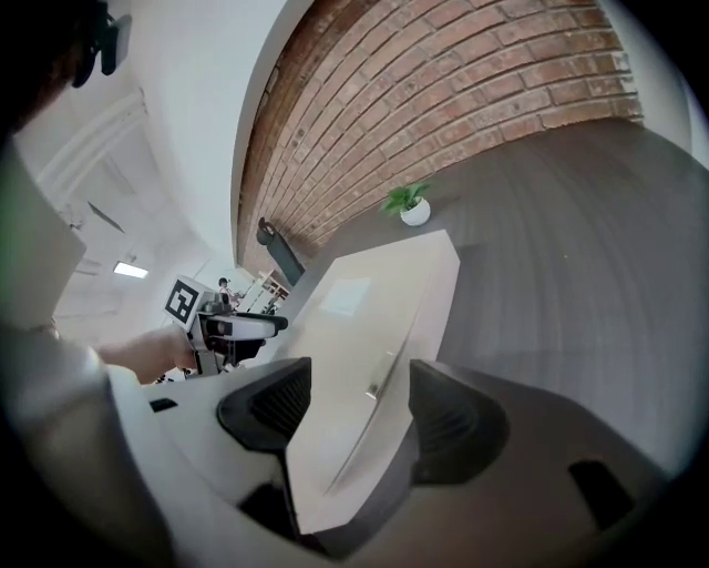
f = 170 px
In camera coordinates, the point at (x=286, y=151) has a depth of 0.646 meters.
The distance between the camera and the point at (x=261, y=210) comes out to 1.168 meters.
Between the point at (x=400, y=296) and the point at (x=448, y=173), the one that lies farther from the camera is the point at (x=448, y=173).
